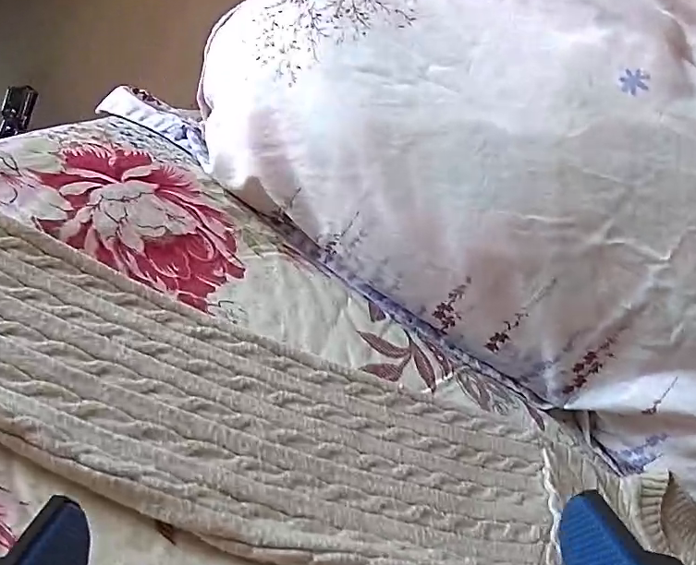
How much more depth does the surface at (x=155, y=191) have than the surface at (x=37, y=221)? Answer in a sentence. With the surface at (x=37, y=221) set to zero depth, the surface at (x=155, y=191) sits at 0.069 meters.
Estimate the camera's range to the surface at (x=174, y=375). Answer in a sentence. The image puts the surface at (x=174, y=375) at a depth of 0.213 meters.
Range to the surface at (x=292, y=318)? Answer in a sentence. The distance between the lens and the surface at (x=292, y=318) is 0.294 meters.
How far away from the viewer does the surface at (x=55, y=475) sit? Tell me briefly. The surface at (x=55, y=475) sits 0.153 meters from the camera.
What distance separates the surface at (x=37, y=221) from the surface at (x=174, y=375)? Answer in a sentence. The distance of the surface at (x=37, y=221) from the surface at (x=174, y=375) is about 0.103 meters.
distance from camera to the surface at (x=124, y=18)? Answer in a sentence. The image puts the surface at (x=124, y=18) at a depth of 0.515 meters.
Where along the depth axis is the surface at (x=476, y=192), counting from the camera? Answer in a sentence. The z-distance from the camera to the surface at (x=476, y=192) is 0.300 meters.
Can you measure the surface at (x=155, y=191) to the surface at (x=124, y=18)? Answer in a sentence. In the real scene, the surface at (x=155, y=191) and the surface at (x=124, y=18) are separated by 0.335 meters, point to point.
